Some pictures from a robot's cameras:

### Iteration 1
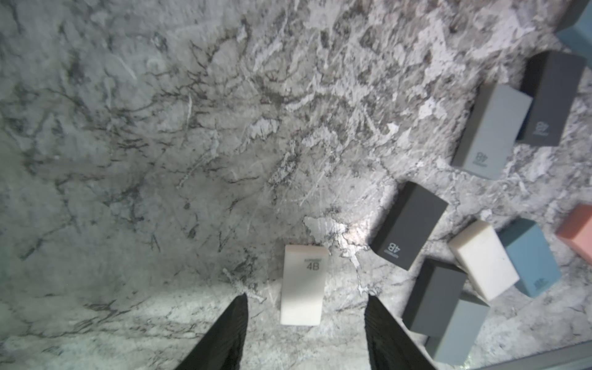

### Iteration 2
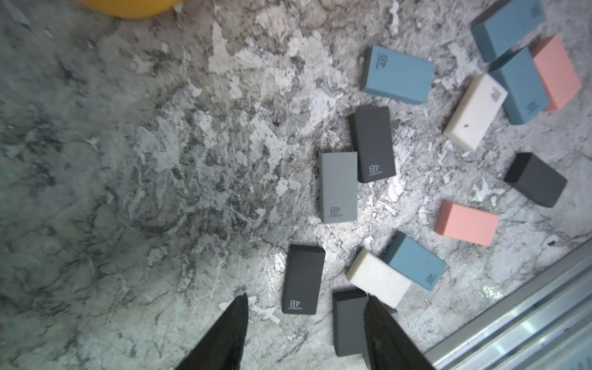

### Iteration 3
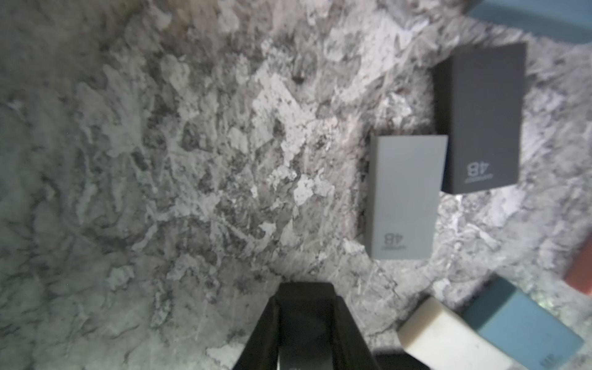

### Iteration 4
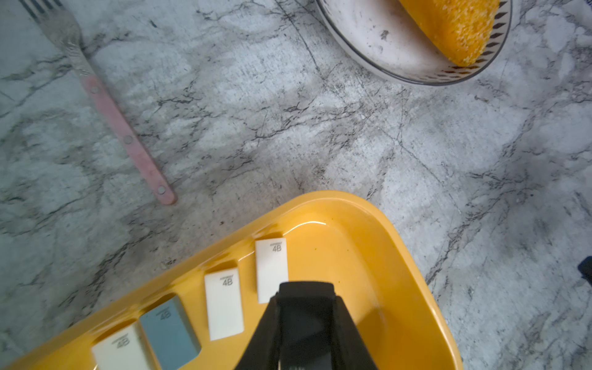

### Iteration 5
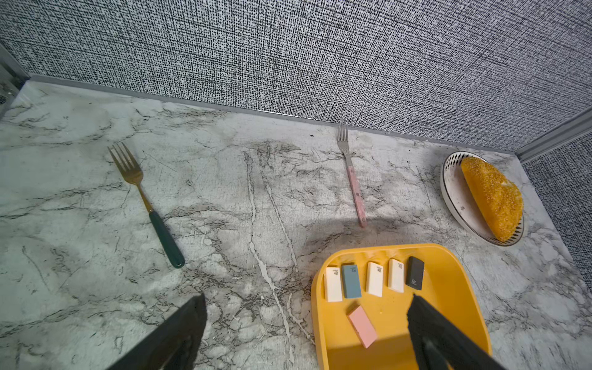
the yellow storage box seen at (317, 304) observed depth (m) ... 0.24
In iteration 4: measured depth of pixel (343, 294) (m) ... 0.18
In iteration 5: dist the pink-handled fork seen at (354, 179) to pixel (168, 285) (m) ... 0.33
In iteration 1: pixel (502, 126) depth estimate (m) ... 0.11
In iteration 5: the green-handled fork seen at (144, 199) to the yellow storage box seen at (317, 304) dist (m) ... 0.27
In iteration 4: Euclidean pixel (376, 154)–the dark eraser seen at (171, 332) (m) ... 0.21
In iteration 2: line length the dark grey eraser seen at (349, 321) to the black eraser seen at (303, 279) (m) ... 0.06
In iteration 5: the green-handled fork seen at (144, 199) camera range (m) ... 0.29
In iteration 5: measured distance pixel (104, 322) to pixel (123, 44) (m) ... 0.37
